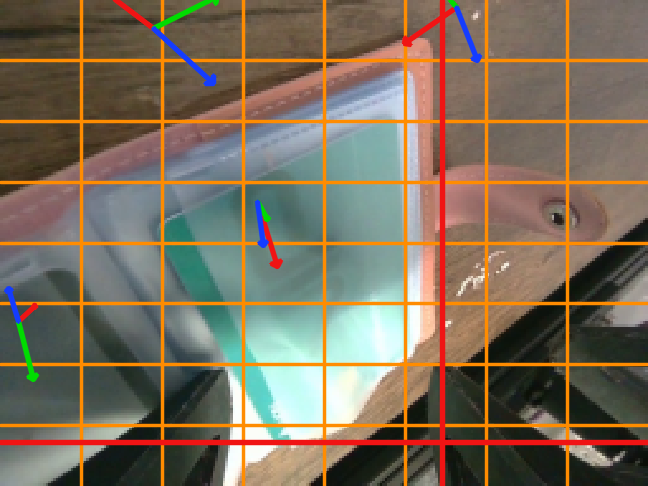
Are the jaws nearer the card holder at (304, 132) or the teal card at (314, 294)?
the teal card
